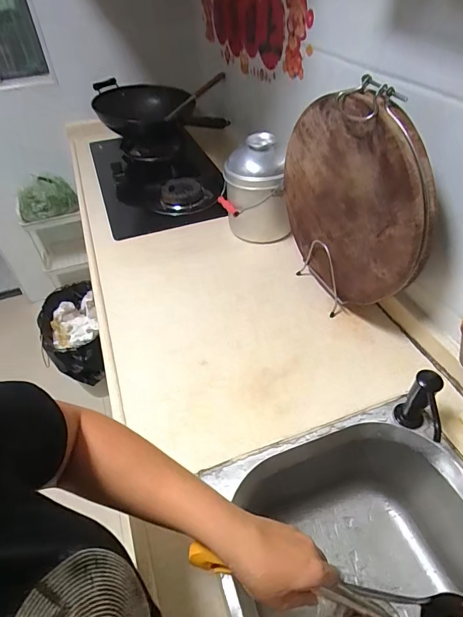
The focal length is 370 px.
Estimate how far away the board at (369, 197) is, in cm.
70.2
